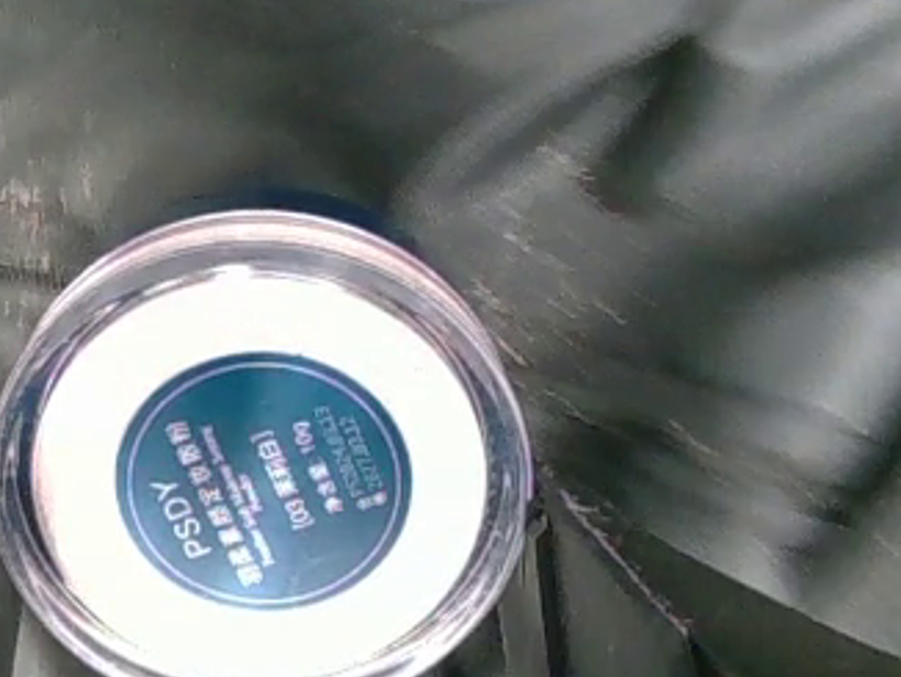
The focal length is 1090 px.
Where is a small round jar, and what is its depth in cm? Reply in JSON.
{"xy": [258, 460], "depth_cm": 11.6}
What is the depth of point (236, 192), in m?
0.146
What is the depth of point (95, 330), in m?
0.112
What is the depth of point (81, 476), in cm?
11.7
